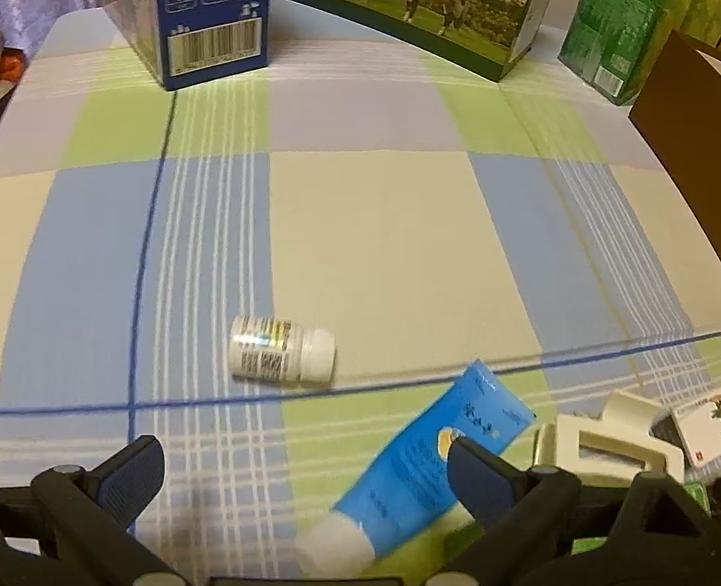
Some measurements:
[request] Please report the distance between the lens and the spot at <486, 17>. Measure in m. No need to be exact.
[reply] about 0.40 m
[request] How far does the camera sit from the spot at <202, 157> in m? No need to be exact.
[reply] about 0.32 m
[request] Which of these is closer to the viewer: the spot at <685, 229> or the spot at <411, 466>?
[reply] the spot at <411, 466>
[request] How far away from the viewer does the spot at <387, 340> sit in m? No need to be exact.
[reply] about 0.26 m
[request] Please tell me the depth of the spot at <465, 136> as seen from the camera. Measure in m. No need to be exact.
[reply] about 0.38 m
